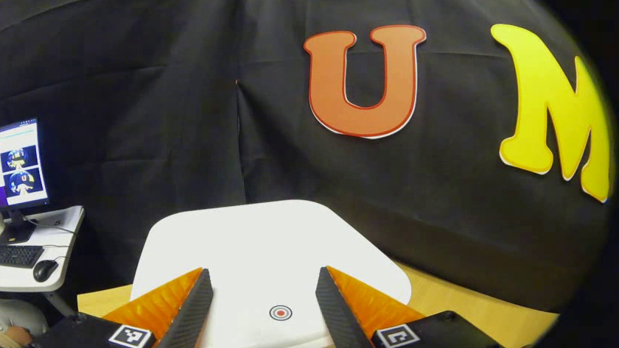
(1) What's the distance to point (143, 203) from the camera position, in millimetres? Answer in a sentence.
Solution: From the viewpoint of this photo, point (143, 203) is 645 mm away.
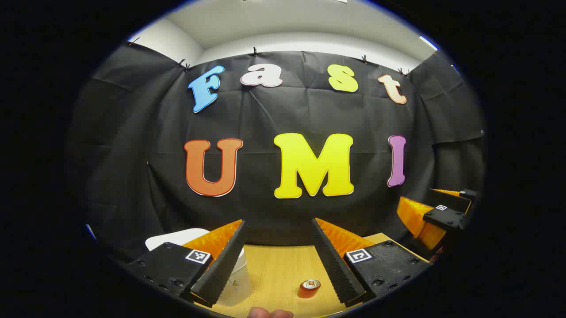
(2) What's the distance to the pale wooden bench at (278, 270) from the camera position, in millimetres? Answer in a sentence.
Solution: From the viewpoint of this photo, the pale wooden bench at (278, 270) is 409 mm away.
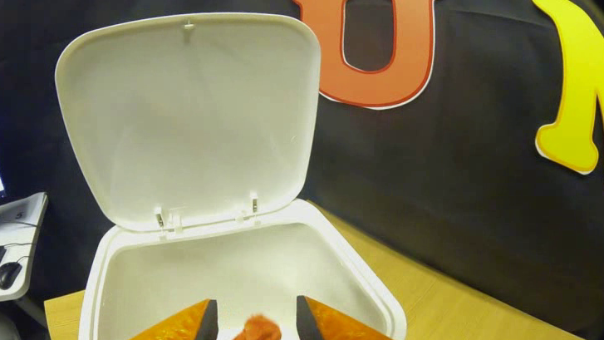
(3) What's the distance to the bin at (100, 293) from the camera position, in millimetres? Answer in a sentence.
Solution: From the viewpoint of this photo, the bin at (100, 293) is 142 mm away.
